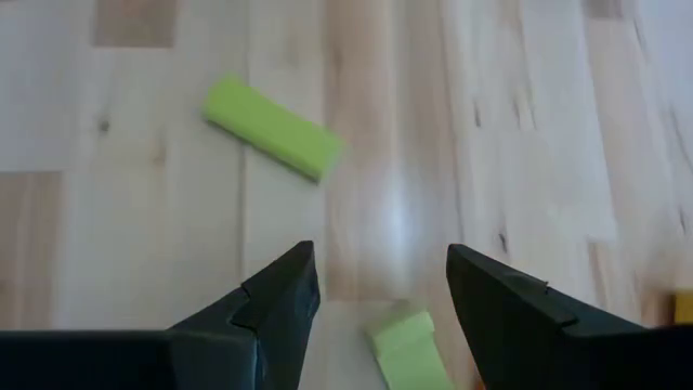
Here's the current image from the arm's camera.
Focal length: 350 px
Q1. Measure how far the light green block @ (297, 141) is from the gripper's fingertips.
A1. 0.100 m

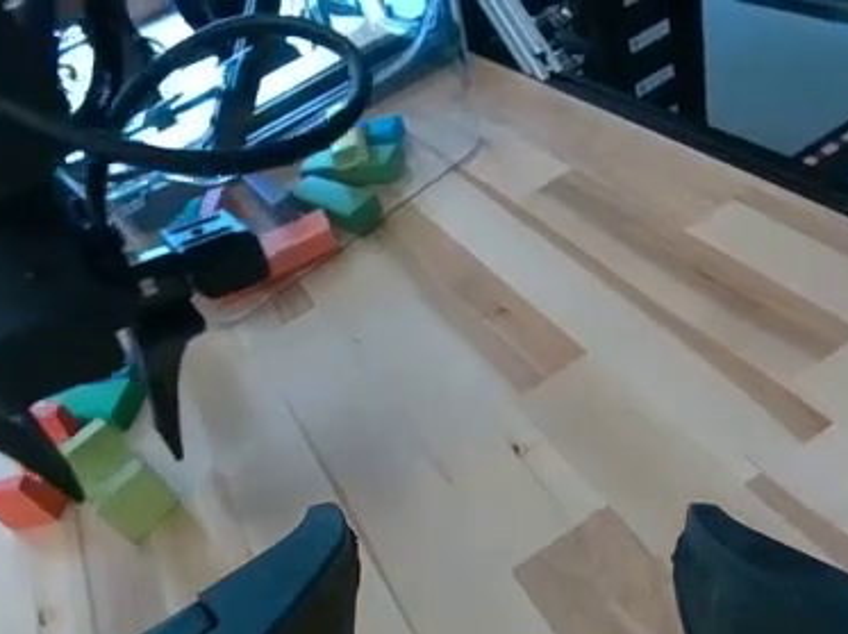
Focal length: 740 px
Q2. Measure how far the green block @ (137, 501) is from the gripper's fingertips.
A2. 0.283 m

